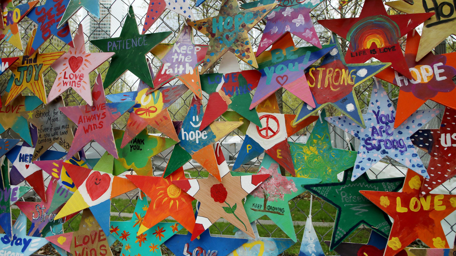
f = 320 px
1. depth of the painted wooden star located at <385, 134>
approximately 31.7 inches
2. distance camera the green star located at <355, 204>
approximately 33.5 inches
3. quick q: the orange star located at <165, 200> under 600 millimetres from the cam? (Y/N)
N
